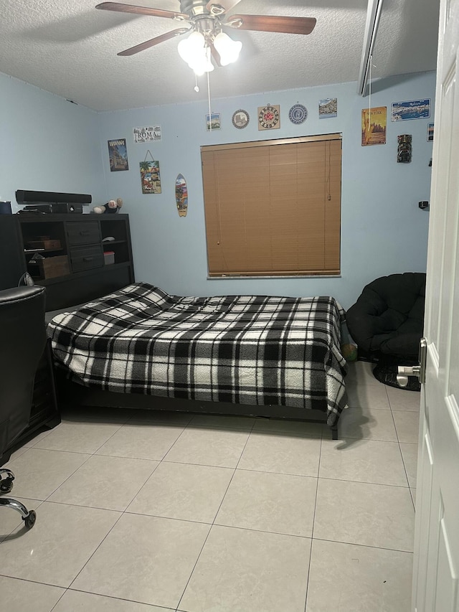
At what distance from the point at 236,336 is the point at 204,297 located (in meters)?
1.48

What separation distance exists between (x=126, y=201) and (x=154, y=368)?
2324 millimetres

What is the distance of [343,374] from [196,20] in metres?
2.27

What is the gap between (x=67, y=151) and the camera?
3.85 metres

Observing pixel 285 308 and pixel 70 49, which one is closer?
pixel 70 49

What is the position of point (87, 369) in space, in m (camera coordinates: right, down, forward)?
(-0.98, 0.44, 2.87)

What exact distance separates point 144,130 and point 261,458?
340 centimetres

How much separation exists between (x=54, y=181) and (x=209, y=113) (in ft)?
5.27

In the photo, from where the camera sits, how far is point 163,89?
3645 mm

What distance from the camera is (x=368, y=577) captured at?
159 cm

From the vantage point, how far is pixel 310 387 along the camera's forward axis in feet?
8.35

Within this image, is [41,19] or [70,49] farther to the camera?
[70,49]

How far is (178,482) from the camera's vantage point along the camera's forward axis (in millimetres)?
2232

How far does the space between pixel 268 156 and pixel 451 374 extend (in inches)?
142

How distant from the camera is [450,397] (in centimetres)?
74

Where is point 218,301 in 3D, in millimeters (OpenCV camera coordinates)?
(-109, -42, 4090)

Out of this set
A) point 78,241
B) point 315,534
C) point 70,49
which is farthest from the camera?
point 78,241

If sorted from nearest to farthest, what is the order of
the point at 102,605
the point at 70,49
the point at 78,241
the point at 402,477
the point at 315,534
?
the point at 102,605
the point at 315,534
the point at 402,477
the point at 70,49
the point at 78,241

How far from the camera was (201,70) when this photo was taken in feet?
7.61

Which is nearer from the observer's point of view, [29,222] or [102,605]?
[102,605]

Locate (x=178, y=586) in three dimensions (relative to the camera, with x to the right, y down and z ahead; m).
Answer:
(-0.19, 1.08, 1.60)

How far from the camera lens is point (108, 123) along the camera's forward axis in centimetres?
429

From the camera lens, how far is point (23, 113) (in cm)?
332
